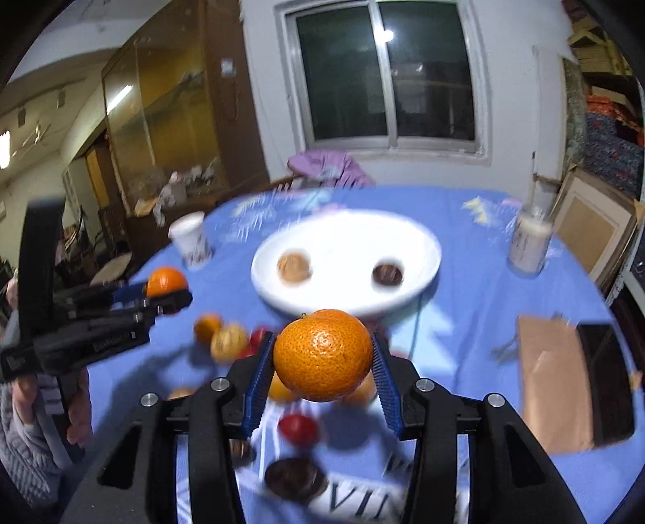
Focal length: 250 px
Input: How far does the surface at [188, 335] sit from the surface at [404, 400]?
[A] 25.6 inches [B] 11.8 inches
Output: B
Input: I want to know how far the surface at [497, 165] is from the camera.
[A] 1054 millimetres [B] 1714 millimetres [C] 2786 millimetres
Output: A
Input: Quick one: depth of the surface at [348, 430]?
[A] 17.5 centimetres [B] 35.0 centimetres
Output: A
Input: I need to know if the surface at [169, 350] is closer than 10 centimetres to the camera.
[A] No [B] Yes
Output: A
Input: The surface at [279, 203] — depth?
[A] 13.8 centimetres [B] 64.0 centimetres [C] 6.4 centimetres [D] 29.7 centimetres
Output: B
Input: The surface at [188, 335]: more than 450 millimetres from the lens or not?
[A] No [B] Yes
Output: A
